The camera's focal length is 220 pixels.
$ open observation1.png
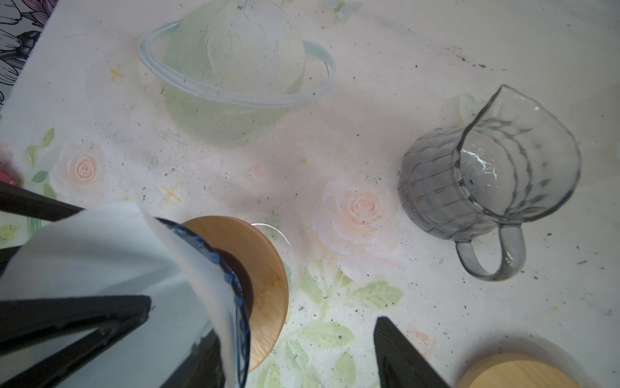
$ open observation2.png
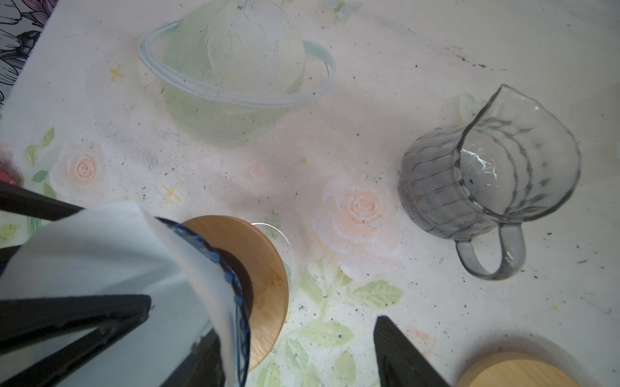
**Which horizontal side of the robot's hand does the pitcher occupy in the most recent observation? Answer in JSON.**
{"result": "right"}

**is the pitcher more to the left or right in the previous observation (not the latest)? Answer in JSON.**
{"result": "right"}

